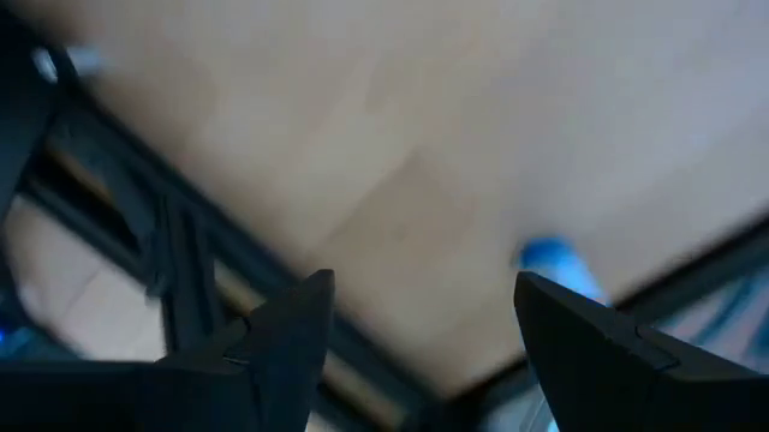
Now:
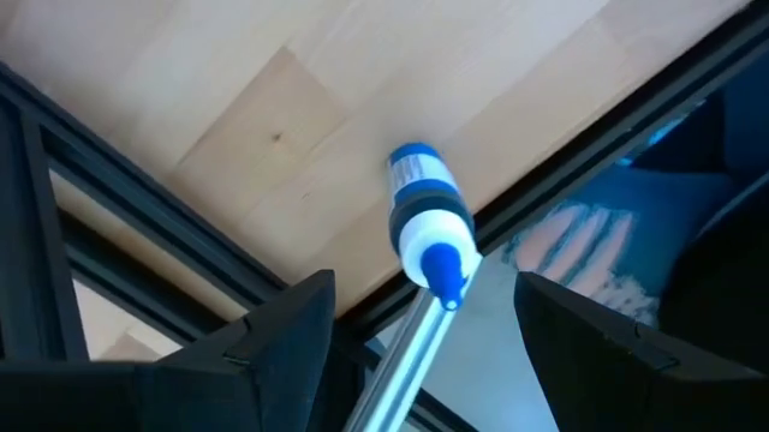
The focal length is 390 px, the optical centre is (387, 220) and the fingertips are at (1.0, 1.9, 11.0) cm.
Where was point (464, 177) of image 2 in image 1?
[597, 269]
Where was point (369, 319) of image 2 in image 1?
[487, 402]
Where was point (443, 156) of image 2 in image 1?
[575, 249]
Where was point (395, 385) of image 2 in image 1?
out of view
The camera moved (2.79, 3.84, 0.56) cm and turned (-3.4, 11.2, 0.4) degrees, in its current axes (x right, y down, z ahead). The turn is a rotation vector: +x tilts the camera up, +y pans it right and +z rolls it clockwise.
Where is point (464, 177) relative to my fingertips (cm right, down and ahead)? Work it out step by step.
Match in image 1: (597, 269)
Lens distortion: small
Without the rotation = (597, 269) rotated by (3.4, -11.2, -0.4) degrees = (506, 242)
Shift in y = 242 - 177 = 65 px
Pixels from centre = 242 - 220 = 22 px
Depth = (focal length * move down - pixels from centre * move ahead) / shift = (390 * 3.84 - 22 * 0.56) / 65 = (1497.6 - 12.32) / 65 = 1485.28 / 65 = 22.9 cm
Right of the camera = (x - centre x) * depth / focal length = (464 - 387) * 22.9 / 390 = 4.5 cm
Down from the camera = (y - centre y) * depth / focal length = (177 - 220) * 22.9 / 390 = -2.5 cm
Offset = (right, down, depth) - fingertips = (4.5, -2.5, 22.9) - (1.0, 1.9, 11.0) = (3.5, -4.4, 11.9) cm
If I closed now, would that point be between the fingertips? no
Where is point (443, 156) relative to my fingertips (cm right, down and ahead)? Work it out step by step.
Match in image 1: (575, 249)
Lens distortion: small
Without the rotation = (575, 249) rotated by (3.4, -11.2, -0.4) degrees = (488, 224)
Shift in y = 224 - 156 = 68 px
Pixels from centre = 224 - 220 = 4 px
Depth = (focal length * move down - pixels from centre * move ahead) / shift = (390 * 3.84 - 4 * 0.56) / 68 = (1497.6 - 2.24) / 68 = 1495.36 / 68 = 22.0 cm
Right of the camera = (x - centre x) * depth / focal length = (443 - 387) * 22.0 / 390 = 3.2 cm
Down from the camera = (y - centre y) * depth / focal length = (156 - 220) * 22.0 / 390 = -3.6 cm
Offset = (right, down, depth) - fingertips = (3.2, -3.6, 22.0) - (1.0, 1.9, 11.0) = (2.2, -5.5, 11.0) cm
If I closed now, would that point be between the fingertips? no
